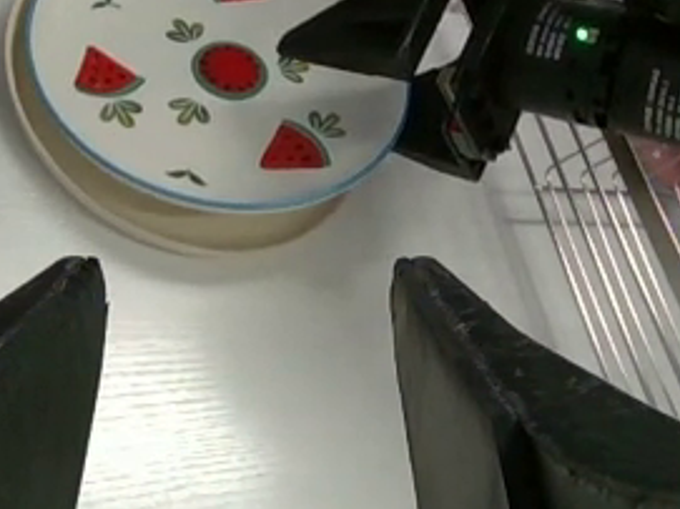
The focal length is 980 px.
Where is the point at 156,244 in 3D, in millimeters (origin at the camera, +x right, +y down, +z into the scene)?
(-89, -5, 474)

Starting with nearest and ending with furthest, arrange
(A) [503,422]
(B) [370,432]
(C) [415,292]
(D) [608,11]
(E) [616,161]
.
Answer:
(A) [503,422]
(C) [415,292]
(D) [608,11]
(B) [370,432]
(E) [616,161]

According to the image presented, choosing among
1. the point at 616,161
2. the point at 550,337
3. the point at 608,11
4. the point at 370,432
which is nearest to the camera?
the point at 608,11

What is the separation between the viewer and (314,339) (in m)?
0.49

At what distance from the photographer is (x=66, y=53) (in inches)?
19.27

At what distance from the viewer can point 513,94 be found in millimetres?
457

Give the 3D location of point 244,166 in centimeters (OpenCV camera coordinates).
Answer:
(-5.0, -4.6, 51.0)

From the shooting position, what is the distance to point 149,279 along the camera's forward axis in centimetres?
46.3

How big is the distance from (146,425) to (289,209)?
0.411 ft

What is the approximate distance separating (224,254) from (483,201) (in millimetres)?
191

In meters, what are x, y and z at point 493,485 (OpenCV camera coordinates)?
(0.012, 0.019, 0.083)

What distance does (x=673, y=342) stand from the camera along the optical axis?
637 mm

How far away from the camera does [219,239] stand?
48.7 centimetres

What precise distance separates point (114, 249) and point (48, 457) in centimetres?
35.3

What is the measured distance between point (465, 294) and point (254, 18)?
460 mm

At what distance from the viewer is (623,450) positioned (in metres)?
0.08

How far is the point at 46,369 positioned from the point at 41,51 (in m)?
0.40

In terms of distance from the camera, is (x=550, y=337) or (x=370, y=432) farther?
(x=550, y=337)

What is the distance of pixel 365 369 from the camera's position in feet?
1.65

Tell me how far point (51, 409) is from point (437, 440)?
0.05m

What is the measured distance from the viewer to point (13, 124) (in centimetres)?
46.5

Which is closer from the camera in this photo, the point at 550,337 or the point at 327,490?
the point at 327,490

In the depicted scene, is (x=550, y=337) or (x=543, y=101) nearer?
(x=543, y=101)
